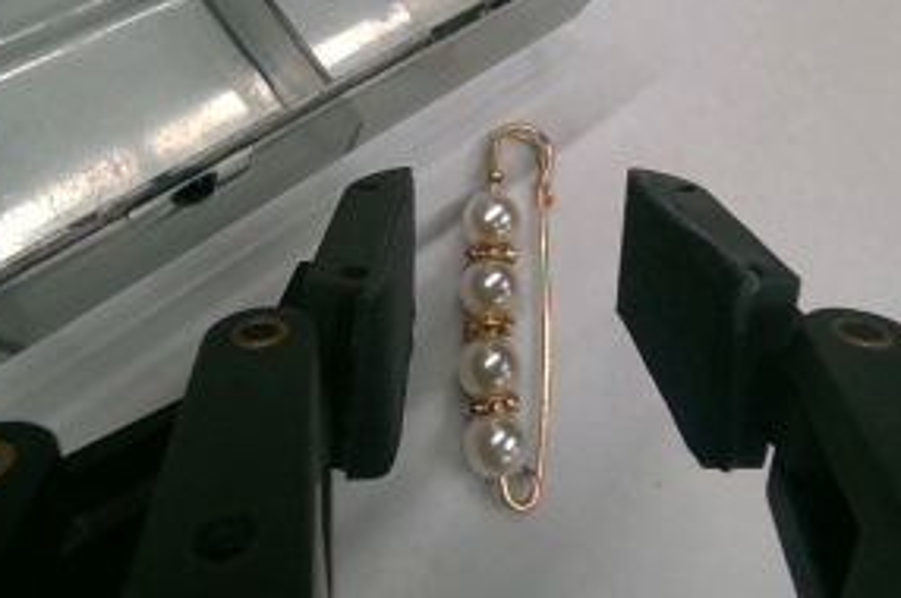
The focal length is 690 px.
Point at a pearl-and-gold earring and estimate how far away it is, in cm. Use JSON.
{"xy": [499, 454], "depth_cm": 12.2}
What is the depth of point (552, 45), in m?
0.158
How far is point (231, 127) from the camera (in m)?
0.130
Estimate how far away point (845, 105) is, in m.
0.183
